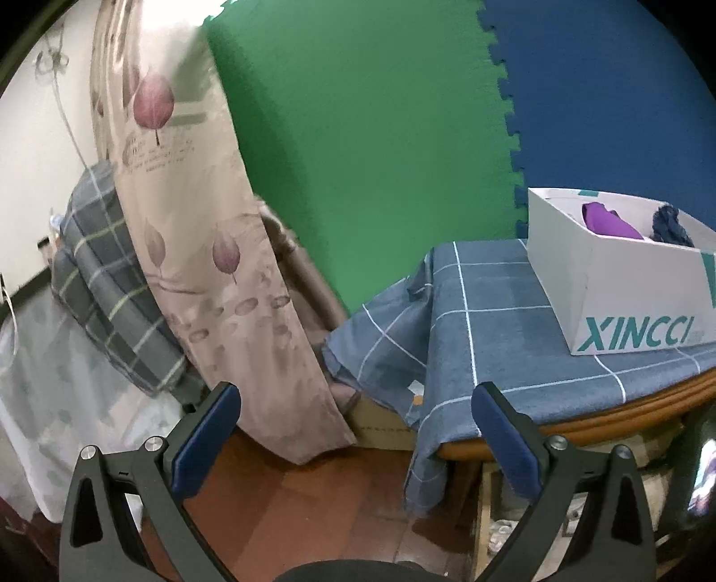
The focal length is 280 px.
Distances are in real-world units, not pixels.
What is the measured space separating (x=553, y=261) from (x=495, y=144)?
0.334 m

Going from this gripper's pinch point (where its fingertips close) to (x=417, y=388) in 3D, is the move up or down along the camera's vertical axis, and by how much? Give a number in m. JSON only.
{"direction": "down", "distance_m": 0.122}

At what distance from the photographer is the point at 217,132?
16.79 inches

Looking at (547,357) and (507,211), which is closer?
(547,357)

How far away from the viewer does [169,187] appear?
0.388m

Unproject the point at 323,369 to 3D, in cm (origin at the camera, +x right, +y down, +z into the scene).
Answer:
(-7.0, 13.6, 56.3)

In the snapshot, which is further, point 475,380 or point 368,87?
point 368,87

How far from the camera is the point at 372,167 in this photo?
531 mm

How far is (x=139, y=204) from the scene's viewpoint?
14.23 inches

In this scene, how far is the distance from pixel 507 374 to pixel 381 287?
1.646ft

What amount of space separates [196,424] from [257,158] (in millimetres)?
669

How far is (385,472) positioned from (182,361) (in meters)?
0.558

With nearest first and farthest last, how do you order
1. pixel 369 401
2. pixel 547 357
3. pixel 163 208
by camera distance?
pixel 547 357 < pixel 163 208 < pixel 369 401

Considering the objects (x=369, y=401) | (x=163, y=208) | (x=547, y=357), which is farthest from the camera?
(x=369, y=401)

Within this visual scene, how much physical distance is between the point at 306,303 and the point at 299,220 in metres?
0.204

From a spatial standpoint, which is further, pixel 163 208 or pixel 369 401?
pixel 369 401

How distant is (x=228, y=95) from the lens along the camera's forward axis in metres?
0.476

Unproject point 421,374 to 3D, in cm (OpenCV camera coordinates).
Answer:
(11.7, 12.9, 48.3)

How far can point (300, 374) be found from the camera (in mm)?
549

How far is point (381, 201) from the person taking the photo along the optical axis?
568mm

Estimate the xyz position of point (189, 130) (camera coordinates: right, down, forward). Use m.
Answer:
(-0.329, -0.339, 0.383)

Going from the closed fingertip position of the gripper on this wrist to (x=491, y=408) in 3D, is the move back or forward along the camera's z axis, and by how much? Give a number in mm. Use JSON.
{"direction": "back", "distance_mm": 44}

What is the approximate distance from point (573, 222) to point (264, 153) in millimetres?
638

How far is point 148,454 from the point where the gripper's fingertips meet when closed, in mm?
98

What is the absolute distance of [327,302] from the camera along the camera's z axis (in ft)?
2.133

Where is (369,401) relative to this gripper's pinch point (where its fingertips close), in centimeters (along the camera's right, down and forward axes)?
(2.5, 16.2, 40.3)

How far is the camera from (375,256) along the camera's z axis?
25.48 inches
